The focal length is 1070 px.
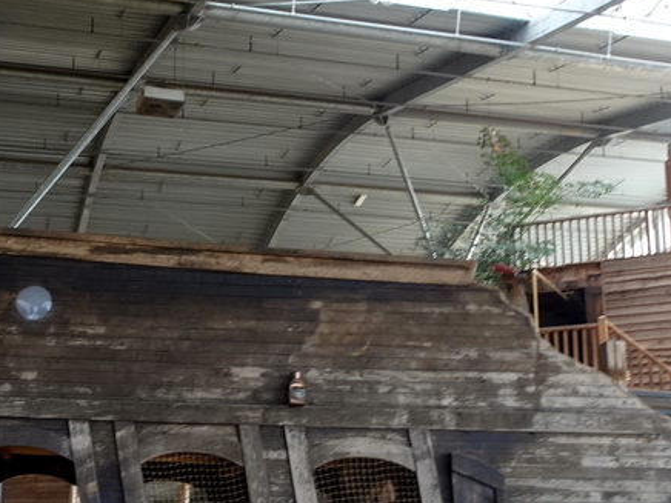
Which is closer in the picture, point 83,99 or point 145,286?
point 145,286

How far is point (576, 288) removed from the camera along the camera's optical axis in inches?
601

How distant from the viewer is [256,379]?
6.98m

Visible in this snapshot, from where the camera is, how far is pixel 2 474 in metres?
8.44

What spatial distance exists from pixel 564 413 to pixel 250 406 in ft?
7.10

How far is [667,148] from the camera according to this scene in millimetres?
20033

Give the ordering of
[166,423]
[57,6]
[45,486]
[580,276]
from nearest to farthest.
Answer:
[166,423]
[57,6]
[580,276]
[45,486]

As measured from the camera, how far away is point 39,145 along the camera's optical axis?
1679cm

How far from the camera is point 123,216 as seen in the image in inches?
791

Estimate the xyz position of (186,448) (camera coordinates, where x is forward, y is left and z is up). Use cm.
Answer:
(679, 96, -127)

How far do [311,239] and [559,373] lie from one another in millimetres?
15239

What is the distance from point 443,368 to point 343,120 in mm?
10508

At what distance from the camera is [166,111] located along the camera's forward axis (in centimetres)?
1466

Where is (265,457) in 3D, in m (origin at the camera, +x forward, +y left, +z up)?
(6.91, 0.46, -1.35)

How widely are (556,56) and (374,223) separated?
7.89m

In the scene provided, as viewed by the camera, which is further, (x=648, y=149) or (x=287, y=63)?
(x=648, y=149)

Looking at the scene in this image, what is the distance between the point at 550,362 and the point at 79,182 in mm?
12544

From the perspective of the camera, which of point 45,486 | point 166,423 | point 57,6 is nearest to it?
point 166,423

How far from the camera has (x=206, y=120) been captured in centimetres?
1674

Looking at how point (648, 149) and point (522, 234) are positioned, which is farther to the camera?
point (648, 149)

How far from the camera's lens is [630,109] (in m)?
18.4

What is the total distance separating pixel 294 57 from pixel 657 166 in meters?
9.49

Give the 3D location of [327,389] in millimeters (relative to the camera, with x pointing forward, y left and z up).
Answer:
(7061, 58, -921)
